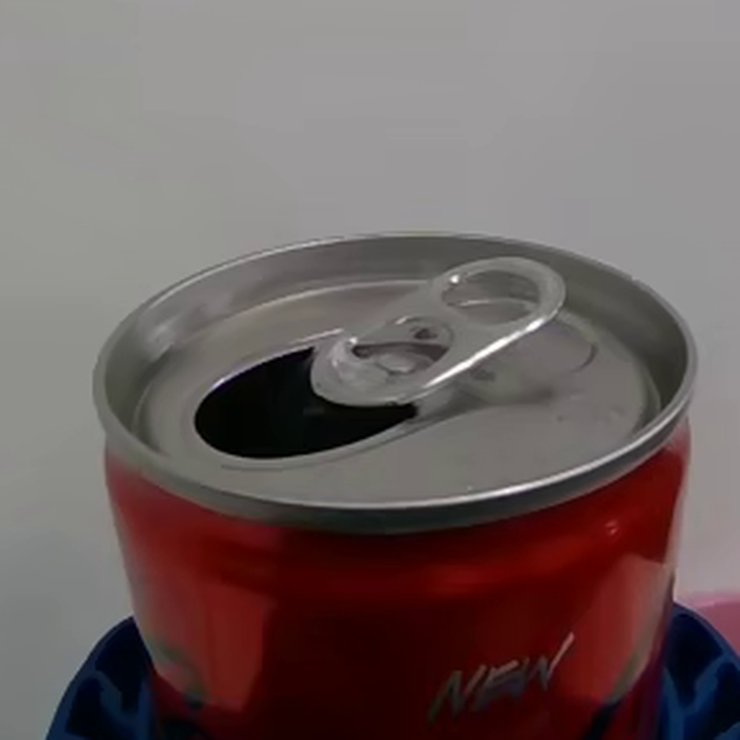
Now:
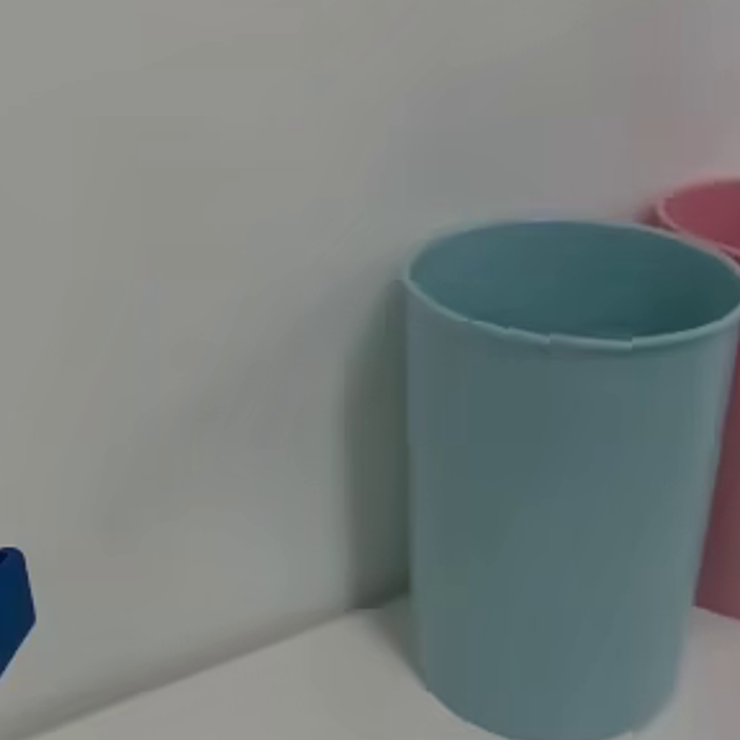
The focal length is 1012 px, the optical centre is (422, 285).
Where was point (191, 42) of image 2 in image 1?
out of view
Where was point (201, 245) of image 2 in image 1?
out of view
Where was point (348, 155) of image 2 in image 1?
[36, 640]
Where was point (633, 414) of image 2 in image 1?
out of view
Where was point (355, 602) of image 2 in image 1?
out of view
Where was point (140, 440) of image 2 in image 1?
out of view
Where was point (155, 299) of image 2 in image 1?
out of view
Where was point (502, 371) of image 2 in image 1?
out of view
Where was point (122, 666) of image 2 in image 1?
out of view
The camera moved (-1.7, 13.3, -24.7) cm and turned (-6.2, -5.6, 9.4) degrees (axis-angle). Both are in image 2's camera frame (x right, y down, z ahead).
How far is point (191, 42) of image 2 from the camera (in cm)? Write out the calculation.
Same point in image 1: out of view, so can't triangulate
Depth ~ 44.2 cm
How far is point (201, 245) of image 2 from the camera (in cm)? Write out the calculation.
Same point in image 1: out of view, so can't triangulate
Depth ~ 47.4 cm
